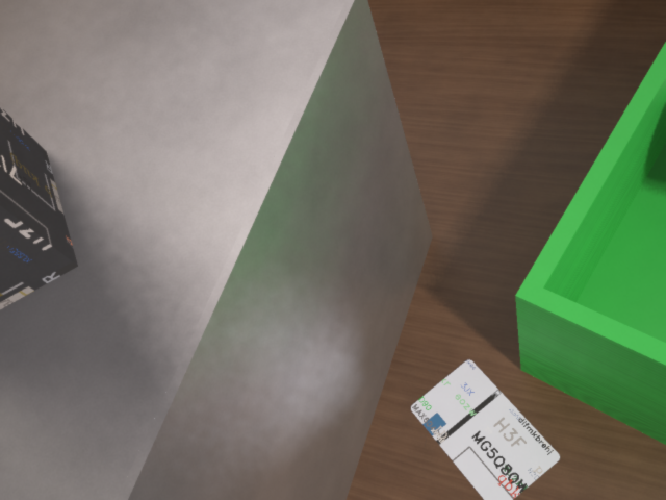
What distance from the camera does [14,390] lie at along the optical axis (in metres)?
0.25

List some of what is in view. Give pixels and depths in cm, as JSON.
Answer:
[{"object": "card", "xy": [484, 433], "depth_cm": 43.5}]

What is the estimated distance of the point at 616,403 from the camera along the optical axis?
395 mm

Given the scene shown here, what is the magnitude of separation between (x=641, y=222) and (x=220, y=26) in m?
0.32

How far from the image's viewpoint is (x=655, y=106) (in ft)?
1.31

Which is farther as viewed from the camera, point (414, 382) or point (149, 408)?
point (414, 382)

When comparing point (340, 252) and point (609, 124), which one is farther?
point (609, 124)

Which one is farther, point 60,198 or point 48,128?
point 48,128

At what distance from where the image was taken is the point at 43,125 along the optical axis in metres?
0.32

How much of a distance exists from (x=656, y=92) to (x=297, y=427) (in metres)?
0.28

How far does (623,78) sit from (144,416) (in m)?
0.47

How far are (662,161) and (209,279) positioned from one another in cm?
38.2

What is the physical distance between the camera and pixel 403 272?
46.2 centimetres

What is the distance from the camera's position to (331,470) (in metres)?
0.40

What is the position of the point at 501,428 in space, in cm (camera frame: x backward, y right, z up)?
(-43.4, 10.9, -11.6)

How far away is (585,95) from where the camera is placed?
54.2 cm

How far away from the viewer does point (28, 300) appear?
273 mm

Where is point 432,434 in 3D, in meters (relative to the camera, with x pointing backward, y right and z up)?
(-0.444, 0.066, -0.123)
